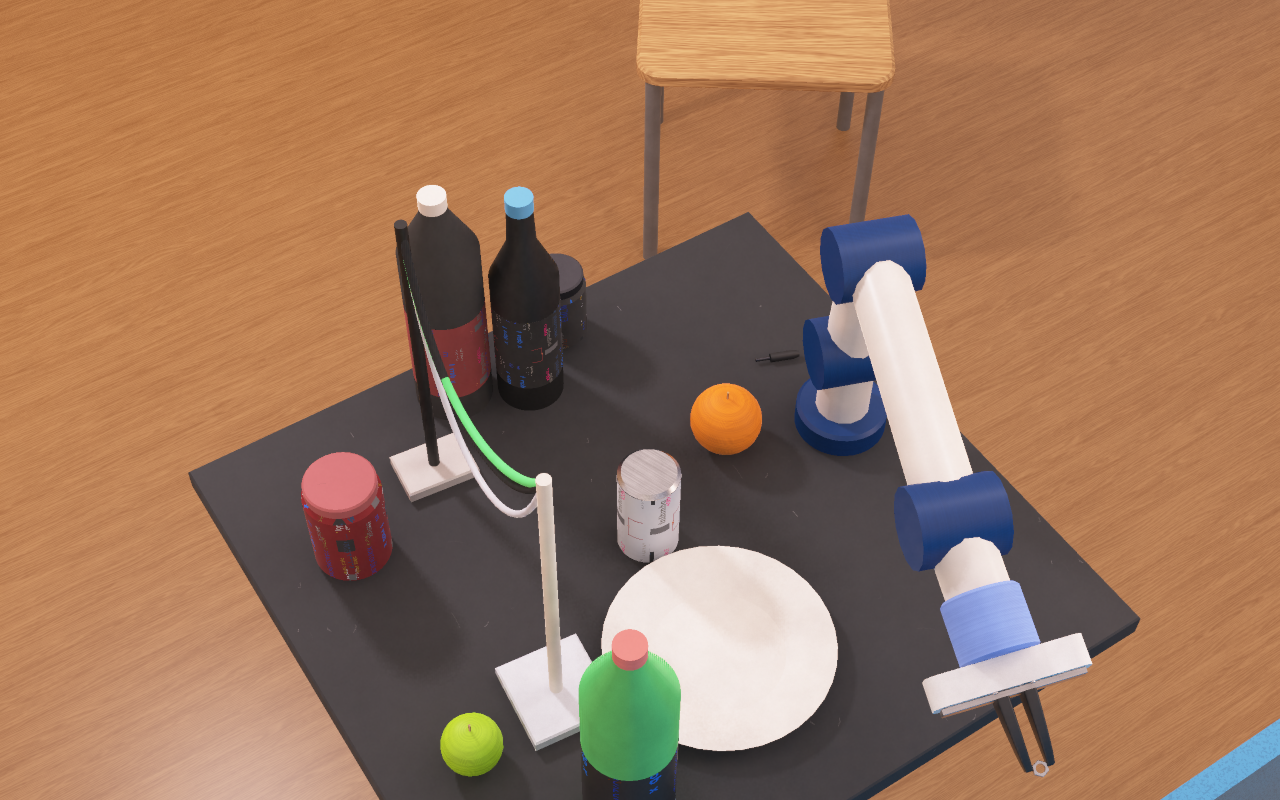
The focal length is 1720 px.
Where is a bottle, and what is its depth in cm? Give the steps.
Location: (526, 311)
Edges: (490, 301), (559, 295)
Size in pixels = √((559 - 490)² + (301 - 295)²) = 69 px
True size ≈ 7.4 cm
Distance = focal length · true size / size in pixels = 1720 · 7.4 / 69 = 184.5 cm
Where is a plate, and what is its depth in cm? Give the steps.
Location: (732, 642)
Edges: (655, 561), (798, 726)
Size in pixels = √((798 - 655)² + (726 - 561)²) = 218 px
True size ≈ 23.5 cm
Distance = focal length · true size / size in pixels = 1720 · 23.5 / 218 = 185.4 cm
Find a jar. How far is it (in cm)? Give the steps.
Location: (346, 516)
Edges: (307, 524), (385, 508)
Size in pixels = √((385 - 307)² + (524 - 508)²) = 80 px
True size ≈ 8.0 cm
Distance = focal length · true size / size in pixels = 1720 · 8.0 / 80 = 172.0 cm
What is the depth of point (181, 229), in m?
3.298
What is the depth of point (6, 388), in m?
3.047
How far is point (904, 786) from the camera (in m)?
2.578
